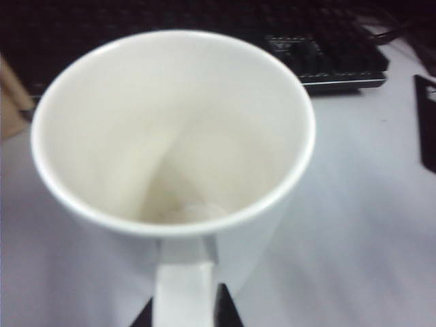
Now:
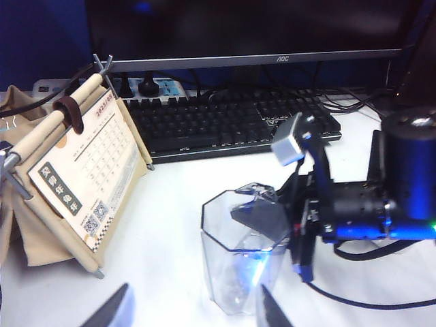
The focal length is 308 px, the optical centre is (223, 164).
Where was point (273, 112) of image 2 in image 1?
[284, 27]
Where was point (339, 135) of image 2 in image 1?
[382, 78]
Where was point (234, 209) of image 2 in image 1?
out of view
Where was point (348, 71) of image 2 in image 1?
out of view
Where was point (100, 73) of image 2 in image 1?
out of view
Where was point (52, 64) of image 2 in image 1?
out of view
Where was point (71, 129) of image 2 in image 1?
out of view
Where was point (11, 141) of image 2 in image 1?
out of view
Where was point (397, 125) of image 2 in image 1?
moved
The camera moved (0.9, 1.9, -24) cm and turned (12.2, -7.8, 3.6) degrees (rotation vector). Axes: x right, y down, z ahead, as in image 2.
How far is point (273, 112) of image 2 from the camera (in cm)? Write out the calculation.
Match in image 1: (284, 27)
Lens distortion: small
Corrected for the turn = (284, 27) rotated by (-12.2, 7.8, -3.6) degrees = (317, 92)
Disparity in x = 317 - 273 = 44 px
Pixels from centre = 317 - 223 = 94 px
Depth = (focal length · move right - pixels from centre · move ahead) / disparity = (308 · 0.9 - 94 · (-24)) / 44 = (277.2 - (-2256)) / 44 = 2533.2 / 44 = 57.6 cm
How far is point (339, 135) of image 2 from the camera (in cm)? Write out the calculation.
Match in image 1: (382, 78)
Lens distortion: small
Corrected for the turn = (382, 78) rotated by (-12.2, 7.8, -3.6) degrees = (427, 130)
Disparity in x = 427 - 339 = 88 px
Pixels from centre = 427 - 223 = 204 px
Depth = (focal length · move right - pixels from centre · move ahead) / disparity = (308 · 0.9 - 204 · (-24)) / 88 = (277.2 - (-4896)) / 88 = 5173.2 / 88 = 58.8 cm
